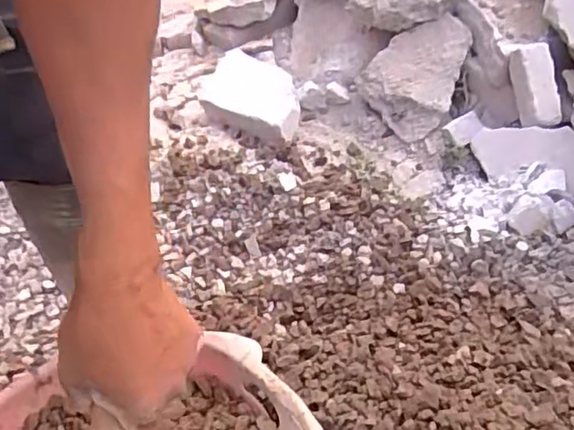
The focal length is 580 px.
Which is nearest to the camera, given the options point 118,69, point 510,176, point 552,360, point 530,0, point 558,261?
point 118,69

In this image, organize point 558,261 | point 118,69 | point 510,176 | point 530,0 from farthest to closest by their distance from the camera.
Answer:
point 530,0, point 510,176, point 558,261, point 118,69

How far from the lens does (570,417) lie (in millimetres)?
581

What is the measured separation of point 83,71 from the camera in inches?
14.51

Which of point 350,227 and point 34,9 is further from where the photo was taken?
point 350,227

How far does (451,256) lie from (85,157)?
691mm

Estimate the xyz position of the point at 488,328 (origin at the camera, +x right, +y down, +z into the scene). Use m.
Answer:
(0.294, 0.167, 0.817)

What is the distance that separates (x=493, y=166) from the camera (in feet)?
3.35

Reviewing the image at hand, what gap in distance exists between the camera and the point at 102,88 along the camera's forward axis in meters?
0.37

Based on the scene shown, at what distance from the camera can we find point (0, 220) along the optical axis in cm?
115.8

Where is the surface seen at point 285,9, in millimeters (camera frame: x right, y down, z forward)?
(1, -468, 1419)

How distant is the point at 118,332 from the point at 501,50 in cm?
89.3

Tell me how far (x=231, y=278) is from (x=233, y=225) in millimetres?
107

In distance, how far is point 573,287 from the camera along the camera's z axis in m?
0.86

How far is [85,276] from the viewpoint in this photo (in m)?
0.37

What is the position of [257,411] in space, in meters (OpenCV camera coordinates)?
(-0.037, 0.253, 0.726)

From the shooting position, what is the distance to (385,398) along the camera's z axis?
68.1cm

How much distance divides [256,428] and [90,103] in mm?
472

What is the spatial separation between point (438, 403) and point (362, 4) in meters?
0.80

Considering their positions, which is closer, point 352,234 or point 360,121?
point 352,234

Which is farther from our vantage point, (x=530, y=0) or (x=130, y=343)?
(x=530, y=0)

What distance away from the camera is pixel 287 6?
4.648ft

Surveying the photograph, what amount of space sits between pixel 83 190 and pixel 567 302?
743mm
